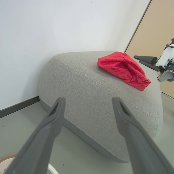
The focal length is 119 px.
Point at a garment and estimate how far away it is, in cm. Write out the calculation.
Position in the image: (123, 69)
Opposite edges: (105, 56), (150, 82)
Apparent size = sqrt((150 - 105)**2 + (82 - 56)**2) = 52 px
Actual size ~ 20.3 cm
Depth = focal length * actual size / apparent size = 119 * 20.3 / 52 = 46.5 cm
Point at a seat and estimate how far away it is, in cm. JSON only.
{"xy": [93, 91], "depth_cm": 43.8}
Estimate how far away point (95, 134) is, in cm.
47.0
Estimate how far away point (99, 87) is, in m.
0.436
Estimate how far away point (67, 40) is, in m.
0.625
